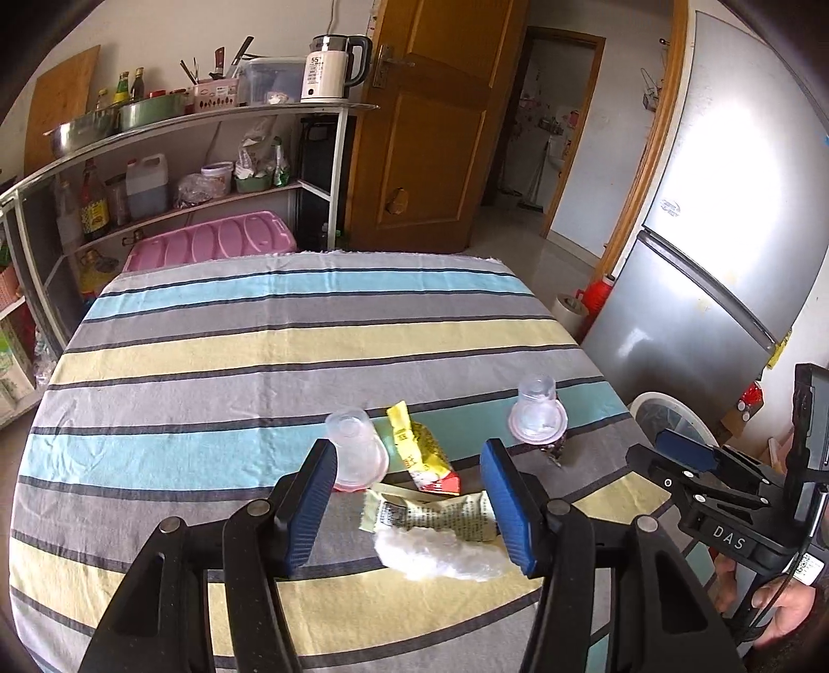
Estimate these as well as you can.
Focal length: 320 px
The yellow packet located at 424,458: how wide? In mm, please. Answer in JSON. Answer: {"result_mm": 23}
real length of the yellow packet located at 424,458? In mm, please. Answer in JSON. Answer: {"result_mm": 61}
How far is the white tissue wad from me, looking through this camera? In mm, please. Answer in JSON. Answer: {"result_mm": 135}
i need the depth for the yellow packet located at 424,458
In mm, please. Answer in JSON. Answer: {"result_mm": 177}
